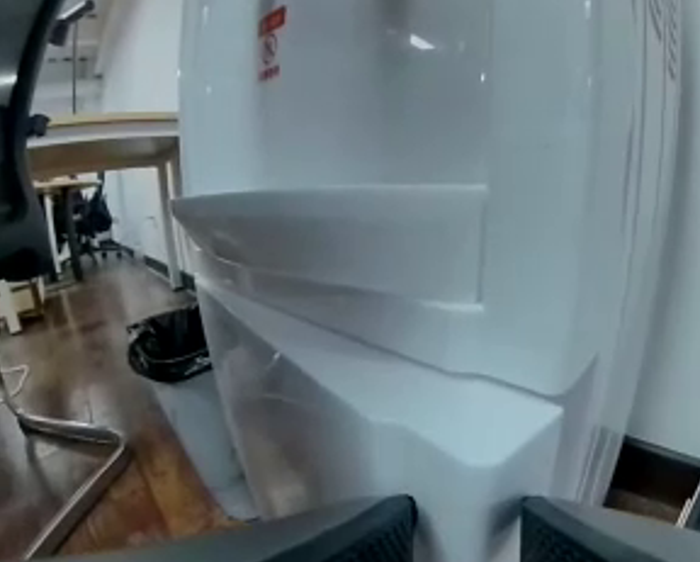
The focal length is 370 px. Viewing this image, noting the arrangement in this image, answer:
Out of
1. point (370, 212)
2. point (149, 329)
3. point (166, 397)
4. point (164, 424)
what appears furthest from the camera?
point (164, 424)

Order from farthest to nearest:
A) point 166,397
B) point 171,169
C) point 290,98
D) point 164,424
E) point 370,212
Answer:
point 171,169 → point 164,424 → point 166,397 → point 290,98 → point 370,212

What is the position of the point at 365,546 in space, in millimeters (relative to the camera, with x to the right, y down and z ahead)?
(0, 66, 81)

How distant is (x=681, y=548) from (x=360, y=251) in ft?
0.394

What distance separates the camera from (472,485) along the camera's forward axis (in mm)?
86

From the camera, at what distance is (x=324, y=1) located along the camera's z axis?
17.4cm

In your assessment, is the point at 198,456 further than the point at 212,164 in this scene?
Yes

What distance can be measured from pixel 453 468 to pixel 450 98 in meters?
0.121

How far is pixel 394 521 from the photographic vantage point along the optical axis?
92 mm

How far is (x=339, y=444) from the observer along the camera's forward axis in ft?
0.413

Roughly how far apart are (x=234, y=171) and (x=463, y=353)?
221 mm

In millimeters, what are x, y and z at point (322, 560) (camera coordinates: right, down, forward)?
(-10, 59, 69)

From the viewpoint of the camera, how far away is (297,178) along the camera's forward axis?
21.4 cm

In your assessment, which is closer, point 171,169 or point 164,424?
point 164,424

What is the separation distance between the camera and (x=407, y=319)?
120mm

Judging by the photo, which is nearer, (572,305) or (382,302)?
(572,305)

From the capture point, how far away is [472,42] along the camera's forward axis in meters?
0.108

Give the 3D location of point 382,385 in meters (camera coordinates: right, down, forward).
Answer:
(0.010, 0.035, 0.122)

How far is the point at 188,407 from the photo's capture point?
438 millimetres

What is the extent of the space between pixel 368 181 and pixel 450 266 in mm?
79

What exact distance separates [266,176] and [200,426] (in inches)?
13.55

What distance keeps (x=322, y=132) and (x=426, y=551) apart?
189 mm

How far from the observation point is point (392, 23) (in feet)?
0.459
